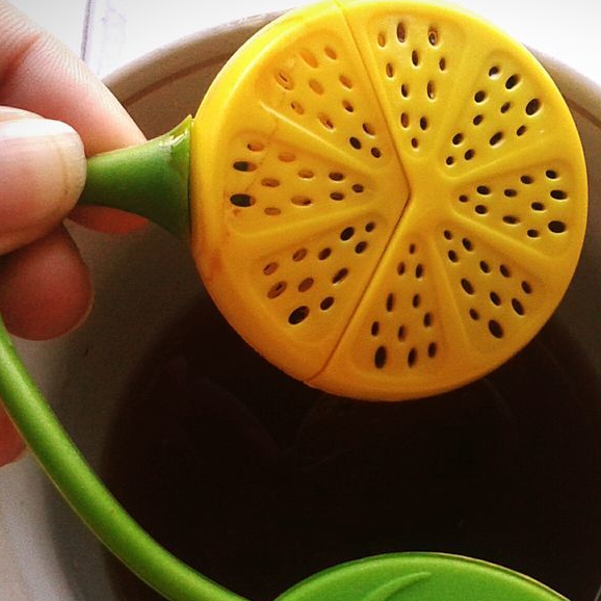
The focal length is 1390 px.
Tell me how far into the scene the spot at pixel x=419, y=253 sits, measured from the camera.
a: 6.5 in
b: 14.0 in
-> a
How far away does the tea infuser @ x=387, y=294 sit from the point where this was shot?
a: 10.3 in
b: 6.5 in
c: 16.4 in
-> b
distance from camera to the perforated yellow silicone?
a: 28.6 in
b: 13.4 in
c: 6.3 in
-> c
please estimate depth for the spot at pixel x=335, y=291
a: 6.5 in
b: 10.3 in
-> a
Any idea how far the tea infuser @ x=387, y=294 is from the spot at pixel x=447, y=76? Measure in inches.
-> 1.0 in.
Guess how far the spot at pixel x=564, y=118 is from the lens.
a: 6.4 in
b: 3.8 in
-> a
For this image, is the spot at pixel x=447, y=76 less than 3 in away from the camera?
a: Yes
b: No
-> b
